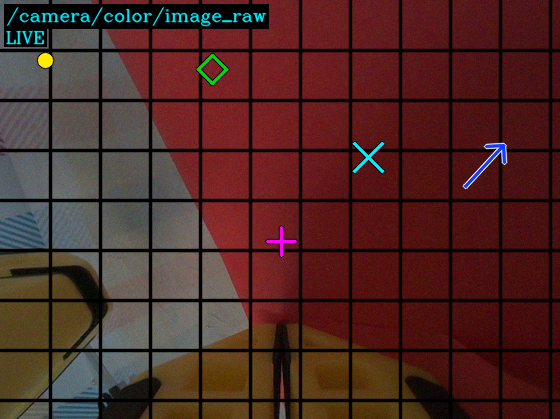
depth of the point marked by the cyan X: 5.7 centimeters
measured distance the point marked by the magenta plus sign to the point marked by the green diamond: 4.3 centimeters
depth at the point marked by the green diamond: 7.9 centimeters
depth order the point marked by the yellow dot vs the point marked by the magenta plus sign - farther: the point marked by the yellow dot
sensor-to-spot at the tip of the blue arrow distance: 4.3 centimeters
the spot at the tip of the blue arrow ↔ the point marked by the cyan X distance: 1.9 centimeters
